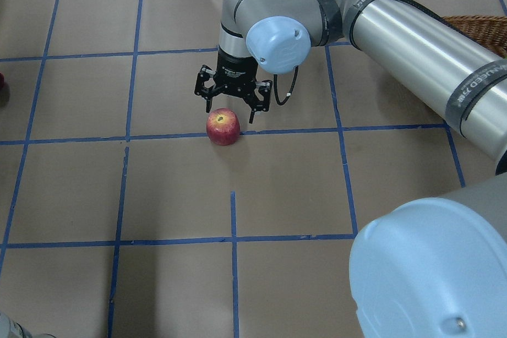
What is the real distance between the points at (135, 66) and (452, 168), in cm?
77.4
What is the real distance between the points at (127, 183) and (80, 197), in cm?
10.7
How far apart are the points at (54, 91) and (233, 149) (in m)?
0.47
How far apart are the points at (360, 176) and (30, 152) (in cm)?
75.1
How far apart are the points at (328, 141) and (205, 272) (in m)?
0.39
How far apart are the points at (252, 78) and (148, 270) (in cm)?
43.0
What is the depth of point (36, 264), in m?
0.79
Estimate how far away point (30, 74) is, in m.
0.99
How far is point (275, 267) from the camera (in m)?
0.76
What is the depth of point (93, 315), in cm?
74.1
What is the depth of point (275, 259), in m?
0.77
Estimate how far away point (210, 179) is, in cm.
84.0
